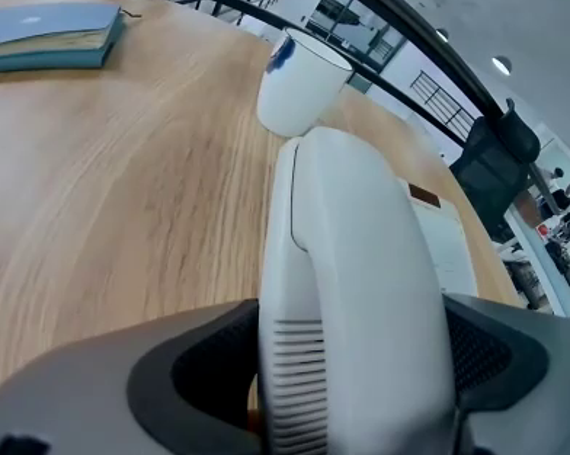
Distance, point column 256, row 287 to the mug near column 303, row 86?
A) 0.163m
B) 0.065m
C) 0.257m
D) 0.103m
A
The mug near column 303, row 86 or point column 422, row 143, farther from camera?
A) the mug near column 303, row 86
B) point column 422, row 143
B
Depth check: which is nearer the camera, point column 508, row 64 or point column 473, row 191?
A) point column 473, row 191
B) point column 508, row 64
A
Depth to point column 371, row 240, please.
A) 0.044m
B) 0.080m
B
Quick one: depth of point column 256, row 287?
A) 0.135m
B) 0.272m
A
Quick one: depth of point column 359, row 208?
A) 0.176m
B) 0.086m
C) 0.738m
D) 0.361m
B
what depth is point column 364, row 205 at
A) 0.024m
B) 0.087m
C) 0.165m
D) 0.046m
B
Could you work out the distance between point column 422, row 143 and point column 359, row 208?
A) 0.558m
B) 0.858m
A
